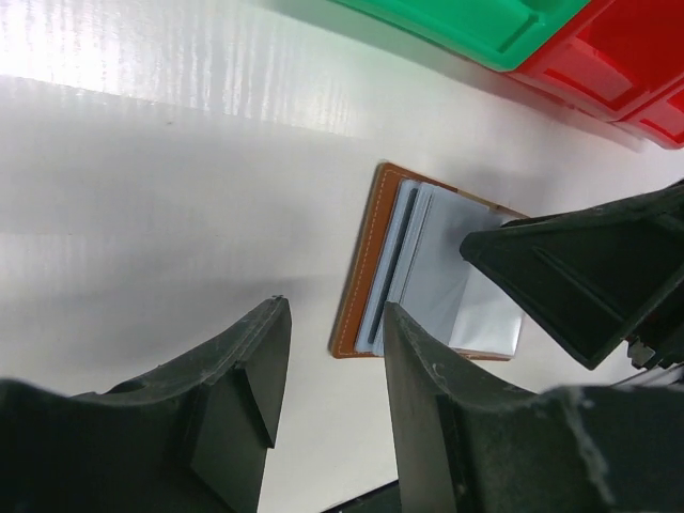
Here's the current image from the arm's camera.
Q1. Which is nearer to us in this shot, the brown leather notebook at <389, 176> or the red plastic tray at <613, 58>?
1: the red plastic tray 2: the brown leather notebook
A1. 2

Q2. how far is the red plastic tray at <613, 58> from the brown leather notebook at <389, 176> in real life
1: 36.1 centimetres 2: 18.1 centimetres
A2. 2

